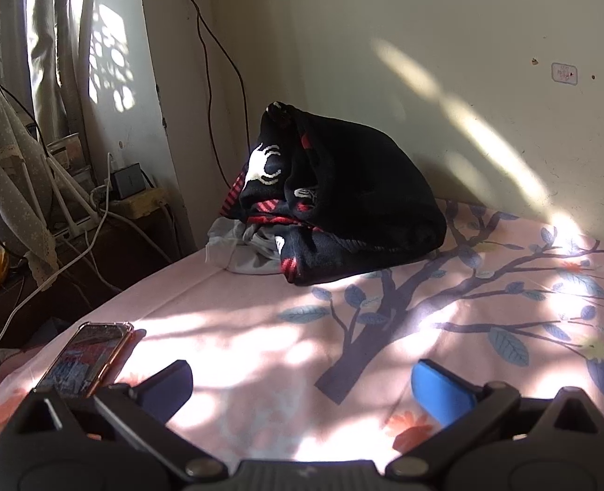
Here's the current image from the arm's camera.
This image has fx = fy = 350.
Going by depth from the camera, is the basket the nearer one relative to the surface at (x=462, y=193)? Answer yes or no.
I don't see any basket in this image.
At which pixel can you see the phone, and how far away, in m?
(x=82, y=358), 0.267 meters
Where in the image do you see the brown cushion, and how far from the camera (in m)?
No brown cushion in view, so I can't say.
